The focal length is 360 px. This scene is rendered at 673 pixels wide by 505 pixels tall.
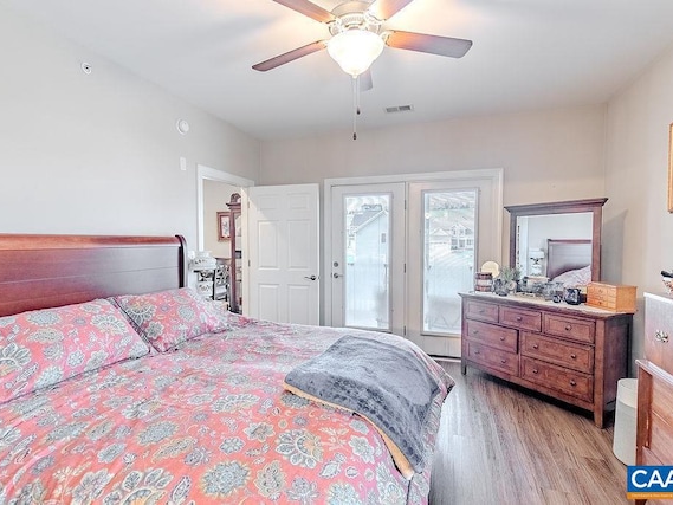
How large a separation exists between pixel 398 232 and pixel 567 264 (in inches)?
64.0

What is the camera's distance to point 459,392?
122 inches

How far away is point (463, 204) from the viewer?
3835mm

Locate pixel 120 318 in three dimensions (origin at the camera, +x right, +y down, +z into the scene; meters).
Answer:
(-1.20, 0.37, 1.95)

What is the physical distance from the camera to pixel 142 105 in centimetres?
276

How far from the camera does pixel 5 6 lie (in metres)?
1.88

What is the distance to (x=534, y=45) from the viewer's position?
234cm

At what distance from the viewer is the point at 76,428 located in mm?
1170

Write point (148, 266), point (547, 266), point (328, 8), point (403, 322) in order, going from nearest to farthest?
point (328, 8) → point (148, 266) → point (547, 266) → point (403, 322)

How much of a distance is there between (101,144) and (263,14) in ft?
4.67

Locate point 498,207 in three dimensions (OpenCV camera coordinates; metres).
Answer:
(1.65, -0.46, 3.68)

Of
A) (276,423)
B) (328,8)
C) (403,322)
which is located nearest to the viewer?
(276,423)

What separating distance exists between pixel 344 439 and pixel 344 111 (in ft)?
10.3

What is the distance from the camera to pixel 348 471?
39.7 inches

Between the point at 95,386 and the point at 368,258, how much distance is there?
305cm

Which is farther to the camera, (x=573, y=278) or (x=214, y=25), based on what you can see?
(x=573, y=278)

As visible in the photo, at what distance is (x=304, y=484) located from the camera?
932mm

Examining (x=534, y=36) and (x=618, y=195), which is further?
(x=618, y=195)

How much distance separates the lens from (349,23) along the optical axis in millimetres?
1742

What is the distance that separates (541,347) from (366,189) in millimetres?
2327

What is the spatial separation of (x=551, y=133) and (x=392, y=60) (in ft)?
6.45

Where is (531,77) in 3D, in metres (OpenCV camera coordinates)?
(1.53, -1.37, 2.83)

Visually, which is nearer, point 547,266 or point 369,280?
point 547,266
